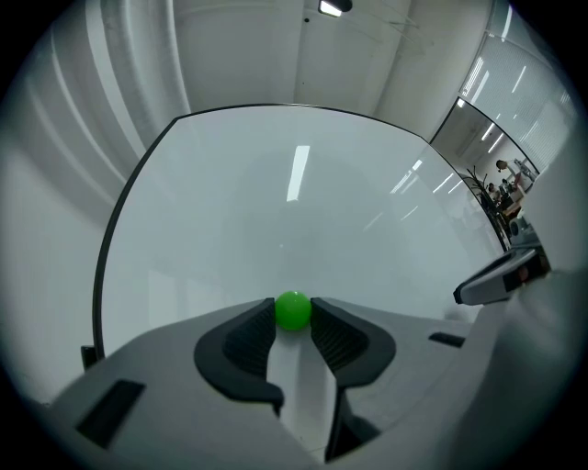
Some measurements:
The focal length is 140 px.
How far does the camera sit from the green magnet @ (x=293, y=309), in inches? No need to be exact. Around 4 inches.
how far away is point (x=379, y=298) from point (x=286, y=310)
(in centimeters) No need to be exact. They're about 10 centimeters apart.
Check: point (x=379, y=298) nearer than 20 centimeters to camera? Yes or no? Yes
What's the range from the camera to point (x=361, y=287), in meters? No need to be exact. Close to 0.12 meters.
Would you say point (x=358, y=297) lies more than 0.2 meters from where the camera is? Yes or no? No
